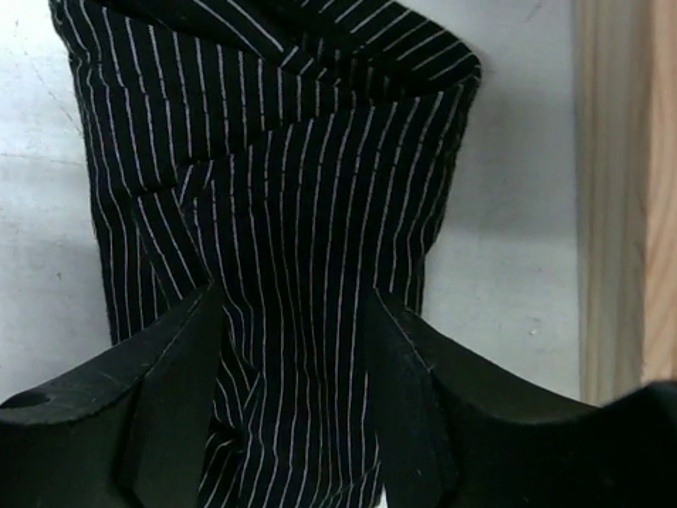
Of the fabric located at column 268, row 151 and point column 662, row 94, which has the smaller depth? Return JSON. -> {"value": "point column 662, row 94"}
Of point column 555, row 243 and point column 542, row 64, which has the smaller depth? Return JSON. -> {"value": "point column 542, row 64"}
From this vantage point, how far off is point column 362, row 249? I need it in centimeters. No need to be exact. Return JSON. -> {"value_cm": 17}
